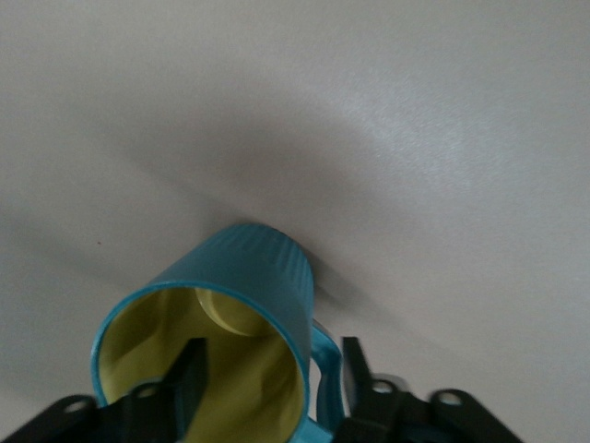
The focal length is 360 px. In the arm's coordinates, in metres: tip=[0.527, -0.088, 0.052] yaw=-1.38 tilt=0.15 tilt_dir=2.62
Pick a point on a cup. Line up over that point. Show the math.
Cup: at (241, 314)
Where the gripper would land: (286, 302)
Gap right in the image ~ -0.027 m
Gap up in the image ~ -0.007 m
Image right, in the arm's axes = (cos(yaw), sin(yaw)) = (cos(-1.38), sin(-1.38)) = (0.190, -0.982)
Image up, in the arm's axes = (-sin(yaw), cos(yaw)) = (0.982, 0.190)
Move = gap right * image right + gap up * image up = -0.027 * (0.190, -0.982) + (-0.007) * (0.982, 0.190) = (-0.012, 0.025) m
New position = tip + move = (0.527, -0.088) + (-0.012, 0.025) = (0.515, -0.063) m
Distance to move = sqrt((-0.012)**2 + 0.025**2) = 0.028 m
Lined up before the move (within 0.02 m)? 0.028 >= 0.02, so no
